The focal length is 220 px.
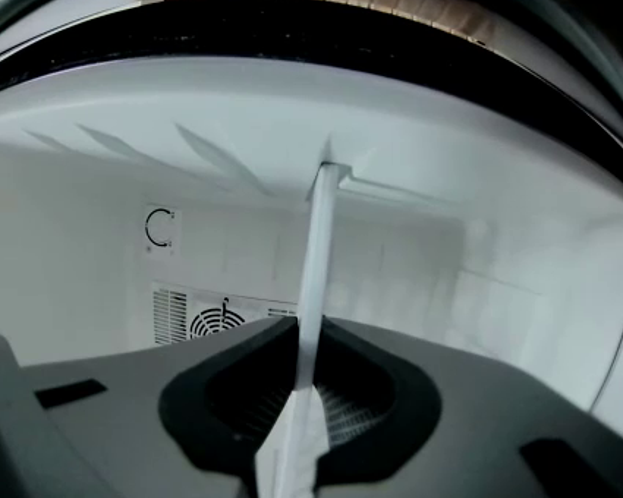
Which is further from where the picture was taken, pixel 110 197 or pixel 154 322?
pixel 154 322

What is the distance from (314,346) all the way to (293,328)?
12mm

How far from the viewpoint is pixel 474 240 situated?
0.200 metres

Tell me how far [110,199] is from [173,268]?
0.120m

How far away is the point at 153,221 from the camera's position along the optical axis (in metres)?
0.230

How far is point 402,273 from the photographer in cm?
24.8

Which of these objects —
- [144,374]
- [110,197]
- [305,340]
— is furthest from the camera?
[110,197]

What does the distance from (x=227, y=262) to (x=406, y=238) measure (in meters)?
0.204

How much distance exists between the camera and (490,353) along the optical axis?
0.166 m

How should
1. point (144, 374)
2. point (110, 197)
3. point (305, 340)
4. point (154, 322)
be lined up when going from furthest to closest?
point (154, 322), point (110, 197), point (305, 340), point (144, 374)

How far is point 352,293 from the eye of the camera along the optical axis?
251 millimetres

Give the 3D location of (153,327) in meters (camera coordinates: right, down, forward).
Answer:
(-0.205, 0.110, 0.252)

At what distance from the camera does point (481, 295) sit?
187mm

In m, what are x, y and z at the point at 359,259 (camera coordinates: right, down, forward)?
(0.054, 0.013, 0.245)

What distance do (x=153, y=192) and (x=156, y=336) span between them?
7.38 inches

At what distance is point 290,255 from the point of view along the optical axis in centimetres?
24.6

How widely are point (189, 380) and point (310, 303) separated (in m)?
0.055

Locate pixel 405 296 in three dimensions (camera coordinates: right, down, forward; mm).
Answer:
(109, 58, 252)

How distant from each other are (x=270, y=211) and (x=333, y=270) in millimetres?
95

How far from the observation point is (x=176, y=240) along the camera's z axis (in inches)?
9.30

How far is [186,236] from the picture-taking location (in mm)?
236

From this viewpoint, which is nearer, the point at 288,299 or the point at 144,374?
the point at 144,374

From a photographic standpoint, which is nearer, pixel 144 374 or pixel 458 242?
pixel 144 374
